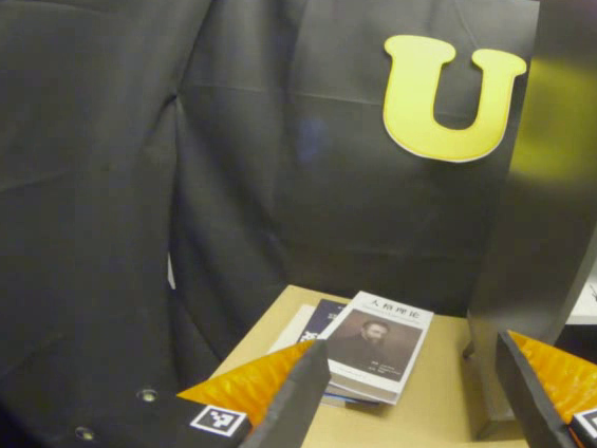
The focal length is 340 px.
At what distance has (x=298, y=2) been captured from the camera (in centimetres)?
64.7

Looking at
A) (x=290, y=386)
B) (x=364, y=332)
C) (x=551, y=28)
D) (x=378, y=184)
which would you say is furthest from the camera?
(x=378, y=184)

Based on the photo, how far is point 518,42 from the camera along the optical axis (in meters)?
0.520

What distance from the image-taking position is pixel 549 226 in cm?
29.6

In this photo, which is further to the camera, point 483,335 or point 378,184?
point 378,184

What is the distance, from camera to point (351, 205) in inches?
28.95

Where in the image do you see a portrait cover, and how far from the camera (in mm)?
[376,343], 520 mm

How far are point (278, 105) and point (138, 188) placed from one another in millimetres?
385

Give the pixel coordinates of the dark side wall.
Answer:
[572,148]

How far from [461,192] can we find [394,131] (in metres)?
0.206

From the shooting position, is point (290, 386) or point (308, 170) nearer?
point (290, 386)

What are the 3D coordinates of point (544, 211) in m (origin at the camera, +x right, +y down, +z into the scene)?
(0.283, -0.010, 0.316)

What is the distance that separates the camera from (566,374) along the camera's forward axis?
0.084 metres

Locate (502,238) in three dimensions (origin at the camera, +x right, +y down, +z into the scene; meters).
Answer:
(0.322, 0.034, 0.469)

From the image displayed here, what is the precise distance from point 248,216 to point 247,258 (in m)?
0.122

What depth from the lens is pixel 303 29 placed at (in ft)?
2.170

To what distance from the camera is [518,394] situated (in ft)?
0.304

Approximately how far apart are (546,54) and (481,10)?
33.8cm

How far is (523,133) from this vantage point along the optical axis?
421mm
